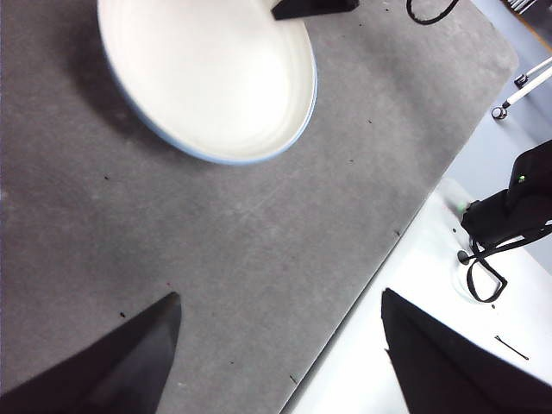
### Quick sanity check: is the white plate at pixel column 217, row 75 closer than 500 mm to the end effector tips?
yes

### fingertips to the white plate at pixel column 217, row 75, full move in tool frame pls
left: 71 mm, up: 56 mm, forward: 343 mm

